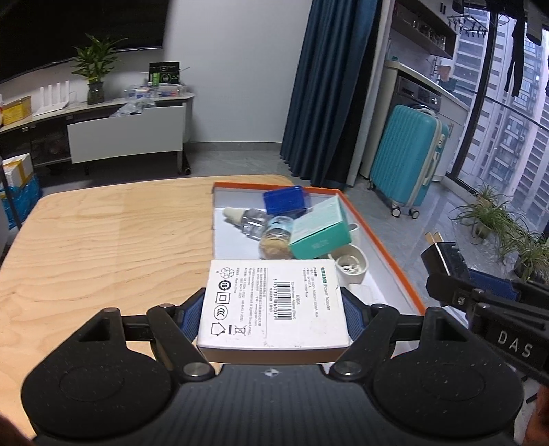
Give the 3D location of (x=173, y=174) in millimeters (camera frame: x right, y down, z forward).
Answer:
(-587, -359, 1382)

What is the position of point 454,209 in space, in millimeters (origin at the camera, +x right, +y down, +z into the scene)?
(1542, -230, 1799)

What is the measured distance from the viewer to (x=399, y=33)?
1605mm

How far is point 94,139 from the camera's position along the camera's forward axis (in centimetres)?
94.0

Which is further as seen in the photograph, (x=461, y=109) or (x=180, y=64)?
(x=461, y=109)

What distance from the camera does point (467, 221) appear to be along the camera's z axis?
161.8cm

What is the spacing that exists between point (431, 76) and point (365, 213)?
2118 mm

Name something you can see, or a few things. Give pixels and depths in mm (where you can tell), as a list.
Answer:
- clear bottle (249, 221)
- white plug (352, 269): 308 mm
- small jar (276, 242): 328 mm
- blue case (285, 202): 364 mm
- white power adapter box (275, 302): 129 mm
- wooden table (103, 247): 312 mm

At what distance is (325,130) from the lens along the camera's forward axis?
130.8cm

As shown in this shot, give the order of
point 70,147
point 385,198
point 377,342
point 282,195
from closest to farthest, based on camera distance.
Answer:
point 377,342, point 282,195, point 70,147, point 385,198

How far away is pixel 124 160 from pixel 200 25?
100.7 cm

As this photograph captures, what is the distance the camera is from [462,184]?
83.39 inches

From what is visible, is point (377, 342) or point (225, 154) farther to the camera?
point (225, 154)

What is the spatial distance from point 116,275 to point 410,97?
1929 millimetres

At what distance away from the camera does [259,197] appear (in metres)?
0.439

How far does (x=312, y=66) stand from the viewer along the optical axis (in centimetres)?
133.6

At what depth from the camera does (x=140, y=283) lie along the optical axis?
0.278m

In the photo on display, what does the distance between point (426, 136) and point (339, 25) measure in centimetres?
77.5
